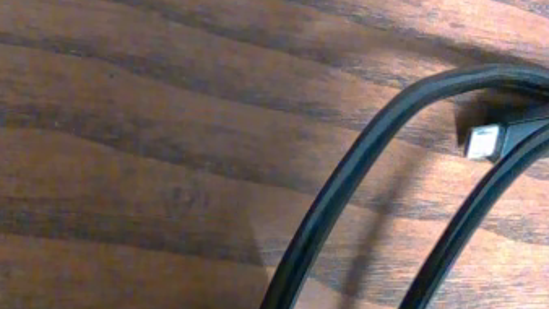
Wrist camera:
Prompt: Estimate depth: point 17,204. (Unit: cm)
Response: It's about 8.1 centimetres away.

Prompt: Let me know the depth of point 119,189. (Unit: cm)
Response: The camera is 8.7 centimetres from point 119,189.

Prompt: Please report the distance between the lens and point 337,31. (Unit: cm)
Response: 10.1 centimetres.

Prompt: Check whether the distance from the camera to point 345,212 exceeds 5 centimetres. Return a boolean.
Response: True

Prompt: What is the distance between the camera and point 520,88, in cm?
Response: It's about 11.7 centimetres away.

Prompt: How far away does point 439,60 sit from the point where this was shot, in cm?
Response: It's about 11.0 centimetres away.

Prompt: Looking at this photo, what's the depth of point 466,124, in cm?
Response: It's 11.4 centimetres away.

